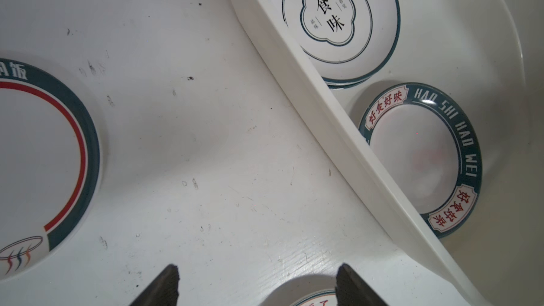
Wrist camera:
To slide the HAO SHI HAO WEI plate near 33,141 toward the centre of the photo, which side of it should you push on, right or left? left
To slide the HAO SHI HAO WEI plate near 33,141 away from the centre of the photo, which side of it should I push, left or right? right
